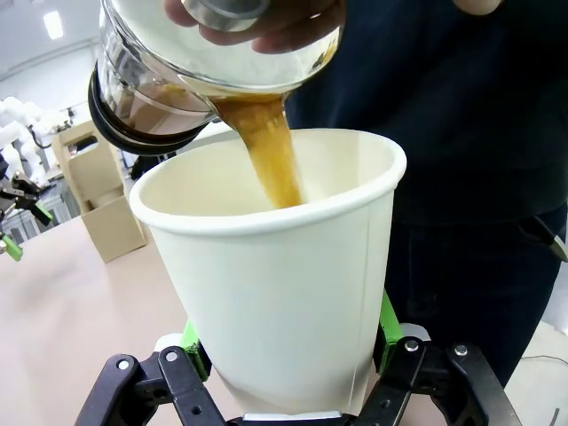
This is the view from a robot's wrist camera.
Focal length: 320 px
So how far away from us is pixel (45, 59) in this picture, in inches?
164.6
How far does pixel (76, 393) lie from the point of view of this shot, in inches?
9.4
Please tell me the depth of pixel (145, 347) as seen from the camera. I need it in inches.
11.6
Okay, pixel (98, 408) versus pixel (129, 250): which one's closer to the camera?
pixel (98, 408)
